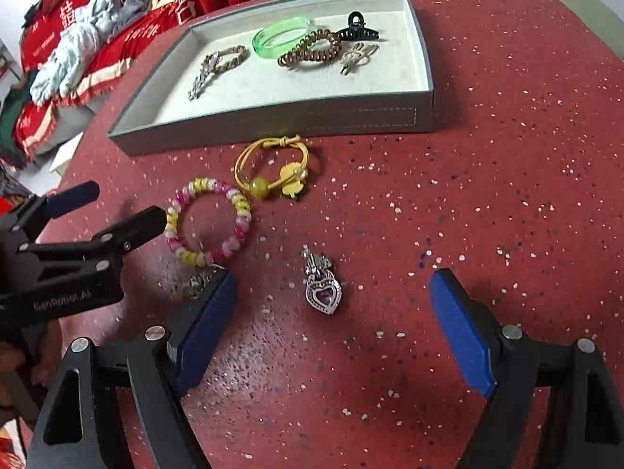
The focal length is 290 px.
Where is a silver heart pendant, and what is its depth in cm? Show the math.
Position in the image: (324, 290)
Endpoints: (304, 281), (336, 278)
Apparent size = √((336 − 304)² + (281 − 278)²) = 32 px
True size ≈ 1.7 cm
Distance from the camera = focal length × true size / apparent size = 290 × 1.7 / 32 = 15.4 cm
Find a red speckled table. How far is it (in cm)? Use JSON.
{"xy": [530, 205], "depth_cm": 14.8}
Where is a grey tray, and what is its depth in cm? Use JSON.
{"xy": [269, 132], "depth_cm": 20.3}
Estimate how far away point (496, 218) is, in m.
0.15
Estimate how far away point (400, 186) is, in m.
0.17
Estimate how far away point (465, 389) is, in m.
0.11
